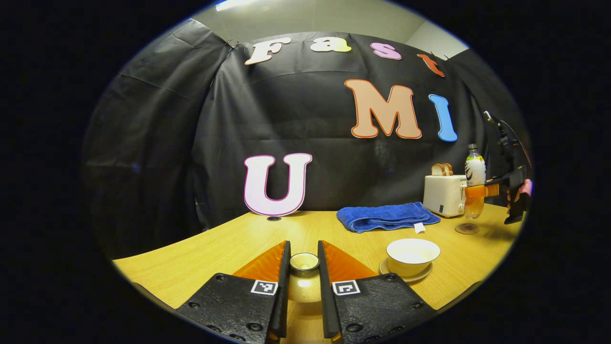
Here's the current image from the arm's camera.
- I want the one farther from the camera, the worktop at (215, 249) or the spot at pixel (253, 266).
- the worktop at (215, 249)
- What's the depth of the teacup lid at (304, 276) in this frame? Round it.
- 0.08 m
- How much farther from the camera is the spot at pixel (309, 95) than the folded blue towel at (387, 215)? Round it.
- 0.20 m
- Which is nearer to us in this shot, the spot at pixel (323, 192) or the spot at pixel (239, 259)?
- the spot at pixel (239, 259)
